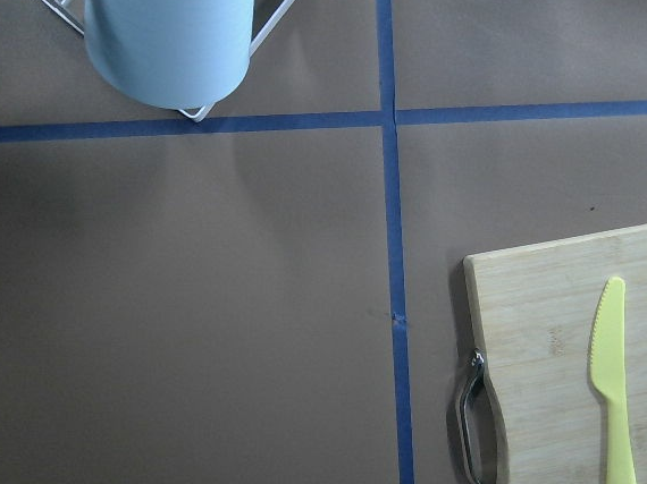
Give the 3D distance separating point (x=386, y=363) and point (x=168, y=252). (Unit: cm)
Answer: 15.9 cm
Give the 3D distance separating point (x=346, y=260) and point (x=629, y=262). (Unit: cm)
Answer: 18.6 cm
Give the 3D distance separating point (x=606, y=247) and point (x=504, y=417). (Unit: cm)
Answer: 13.0 cm
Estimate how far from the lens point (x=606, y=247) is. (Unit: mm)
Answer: 344 mm
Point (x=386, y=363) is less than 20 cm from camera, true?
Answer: no
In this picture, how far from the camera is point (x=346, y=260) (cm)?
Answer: 34.6 cm
